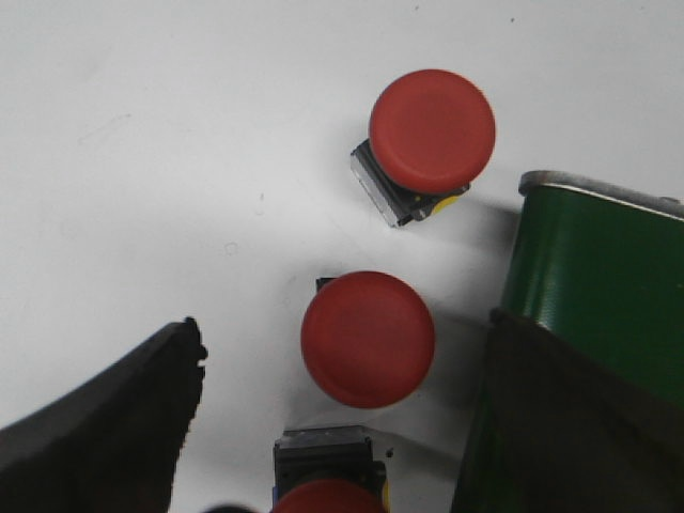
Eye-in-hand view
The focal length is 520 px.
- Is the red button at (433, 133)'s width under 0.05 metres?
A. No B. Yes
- B
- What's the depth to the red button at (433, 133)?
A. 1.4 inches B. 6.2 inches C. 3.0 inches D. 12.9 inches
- B
